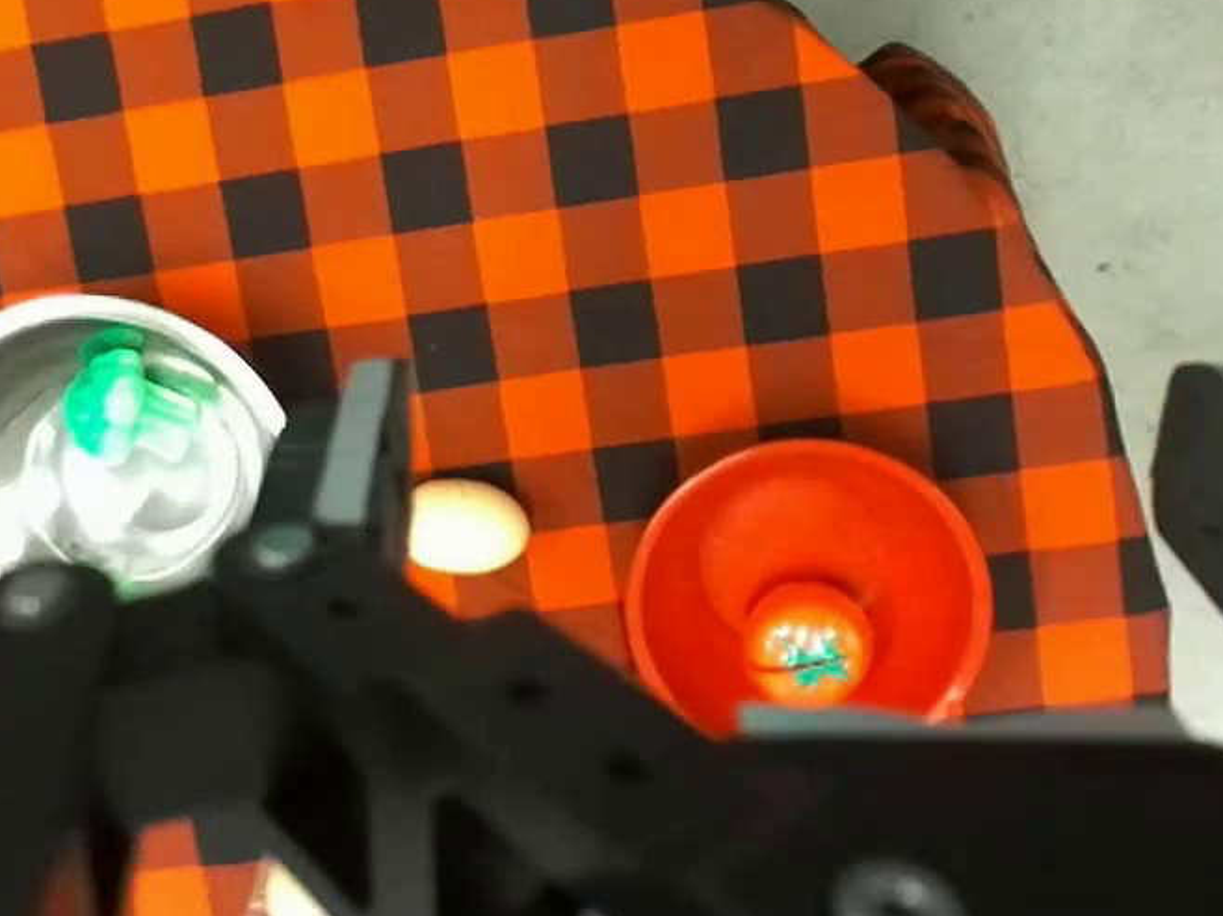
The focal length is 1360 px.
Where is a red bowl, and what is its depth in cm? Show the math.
Pixel: (805, 511)
Opposite edges: (625, 598), (984, 569)
Span in the image = sqrt((984 - 625)^2 + (598 - 569)^2) = 360 px
Real span ≈ 16.3 cm
Distance = focal length * real span / span in the image = 1360 * 16.3 / 360 = 61.6 cm
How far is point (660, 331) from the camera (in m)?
0.663
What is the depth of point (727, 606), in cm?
68.1
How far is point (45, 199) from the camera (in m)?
0.682
